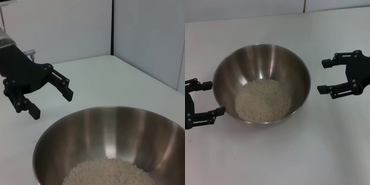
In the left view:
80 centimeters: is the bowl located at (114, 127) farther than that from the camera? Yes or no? no
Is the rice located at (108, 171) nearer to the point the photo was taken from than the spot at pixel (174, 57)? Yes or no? yes
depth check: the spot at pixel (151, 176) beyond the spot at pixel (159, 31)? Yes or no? no
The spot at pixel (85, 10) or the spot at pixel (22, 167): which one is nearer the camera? the spot at pixel (22, 167)
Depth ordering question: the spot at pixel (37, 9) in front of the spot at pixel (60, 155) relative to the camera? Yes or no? no
